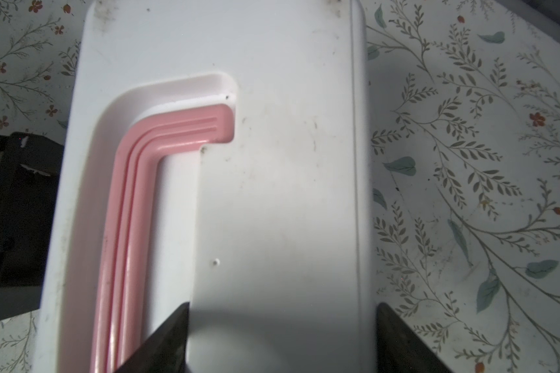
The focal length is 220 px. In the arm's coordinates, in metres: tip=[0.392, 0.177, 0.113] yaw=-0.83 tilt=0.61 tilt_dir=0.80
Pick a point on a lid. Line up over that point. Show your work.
Lid: at (280, 170)
Where the gripper would land: (282, 316)
Offset right in the image ≈ 0.000 m
Offset up in the image ≈ 0.057 m
Image right, in the arm's axes = (cos(yaw), sin(yaw)) = (cos(-0.83), sin(-0.83)) = (0.675, -0.738)
Image up, in the arm's axes = (-sin(yaw), cos(yaw)) = (0.738, 0.675)
Move = offset right * image right + offset up * image up = 0.000 * (0.675, -0.738) + 0.057 * (0.738, 0.675) = (0.042, 0.038) m
Target = tip + move = (0.392, 0.177) + (0.042, 0.038) = (0.434, 0.215) m
Length of the move = sqrt(0.042^2 + 0.038^2) = 0.057 m
Lined up before moving (within 0.02 m)? 0.057 >= 0.02, so no
